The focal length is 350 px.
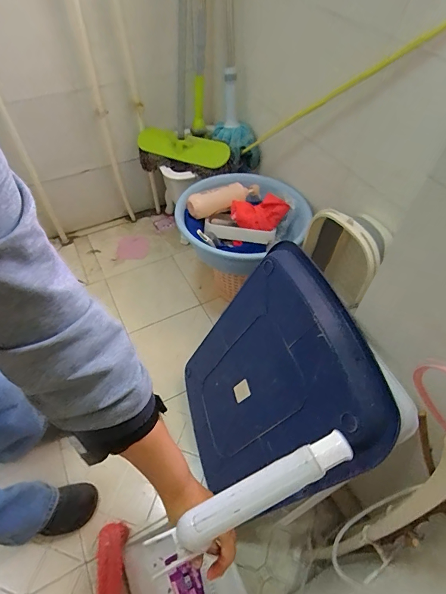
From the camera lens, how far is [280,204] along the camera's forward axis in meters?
1.394

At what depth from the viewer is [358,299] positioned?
108.4cm

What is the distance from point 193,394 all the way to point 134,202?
1232mm

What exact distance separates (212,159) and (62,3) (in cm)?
84.3

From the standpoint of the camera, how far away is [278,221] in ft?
4.621

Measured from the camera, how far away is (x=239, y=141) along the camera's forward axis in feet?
5.639

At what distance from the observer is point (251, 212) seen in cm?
132.6

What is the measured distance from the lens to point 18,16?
1.479 metres

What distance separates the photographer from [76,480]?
40.53 inches

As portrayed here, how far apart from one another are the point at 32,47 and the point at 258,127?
1.053 metres

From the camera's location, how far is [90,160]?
1788 mm

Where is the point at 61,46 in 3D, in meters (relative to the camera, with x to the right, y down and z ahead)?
(-0.697, -1.081, 1.514)

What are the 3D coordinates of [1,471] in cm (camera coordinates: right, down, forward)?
(-62.2, 48.9, 99.2)

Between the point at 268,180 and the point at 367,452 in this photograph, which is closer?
the point at 367,452

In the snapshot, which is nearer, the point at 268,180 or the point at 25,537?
the point at 25,537

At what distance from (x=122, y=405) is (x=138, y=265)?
1531 millimetres

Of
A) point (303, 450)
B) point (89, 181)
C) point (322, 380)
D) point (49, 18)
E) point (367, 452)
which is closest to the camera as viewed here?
point (303, 450)

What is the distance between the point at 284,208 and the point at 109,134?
0.989 metres

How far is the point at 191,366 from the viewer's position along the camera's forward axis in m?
1.188

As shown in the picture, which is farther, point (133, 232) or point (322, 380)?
point (133, 232)

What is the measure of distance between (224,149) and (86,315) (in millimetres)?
1460

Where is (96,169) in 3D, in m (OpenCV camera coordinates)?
(-0.654, -0.660, 1.817)

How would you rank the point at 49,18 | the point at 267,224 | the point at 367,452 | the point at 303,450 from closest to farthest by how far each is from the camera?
the point at 303,450 → the point at 367,452 → the point at 267,224 → the point at 49,18
